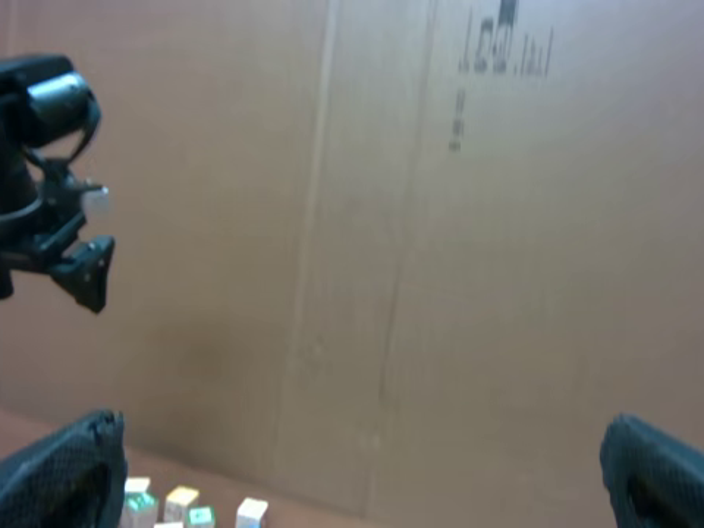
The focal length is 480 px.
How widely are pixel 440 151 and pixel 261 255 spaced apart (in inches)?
11.70

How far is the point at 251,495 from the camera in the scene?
2.271ft

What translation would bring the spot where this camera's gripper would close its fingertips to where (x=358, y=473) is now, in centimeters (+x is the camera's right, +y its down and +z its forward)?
(0.6, 25.8, 57.0)

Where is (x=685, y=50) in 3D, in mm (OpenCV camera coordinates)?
(378, -242, 515)

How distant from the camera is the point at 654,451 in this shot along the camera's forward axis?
0.08 meters

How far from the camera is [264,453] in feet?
2.35

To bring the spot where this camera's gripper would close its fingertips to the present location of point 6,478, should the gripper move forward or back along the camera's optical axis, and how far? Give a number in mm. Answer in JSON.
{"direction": "back", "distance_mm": 25}

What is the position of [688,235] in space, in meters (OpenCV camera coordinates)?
(0.384, -0.033, 0.520)

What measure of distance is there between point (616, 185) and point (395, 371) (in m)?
0.36

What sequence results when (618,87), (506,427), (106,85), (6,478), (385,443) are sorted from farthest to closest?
(106,85) → (385,443) → (506,427) → (618,87) → (6,478)

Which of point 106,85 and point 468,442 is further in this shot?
point 106,85

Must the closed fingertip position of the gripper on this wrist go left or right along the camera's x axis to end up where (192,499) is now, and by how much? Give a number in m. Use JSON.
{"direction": "left", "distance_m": 0.205}

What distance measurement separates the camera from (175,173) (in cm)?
75.8

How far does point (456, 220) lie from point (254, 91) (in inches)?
13.91

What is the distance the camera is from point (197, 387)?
757 millimetres

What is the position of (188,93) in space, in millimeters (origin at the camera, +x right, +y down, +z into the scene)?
(-252, -264, 743)

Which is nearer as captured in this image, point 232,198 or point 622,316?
point 622,316

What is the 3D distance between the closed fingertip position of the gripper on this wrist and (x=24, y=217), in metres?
0.44

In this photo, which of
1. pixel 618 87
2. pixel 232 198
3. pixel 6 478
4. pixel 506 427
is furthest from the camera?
pixel 232 198

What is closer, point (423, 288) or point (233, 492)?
point (423, 288)

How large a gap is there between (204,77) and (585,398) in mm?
698

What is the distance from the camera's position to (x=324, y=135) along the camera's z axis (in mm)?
666

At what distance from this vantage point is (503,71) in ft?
1.91

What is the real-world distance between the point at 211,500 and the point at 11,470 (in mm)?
681

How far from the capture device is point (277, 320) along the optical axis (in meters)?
0.70

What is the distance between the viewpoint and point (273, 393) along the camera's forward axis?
0.71m

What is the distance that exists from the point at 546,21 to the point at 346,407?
22.16 inches
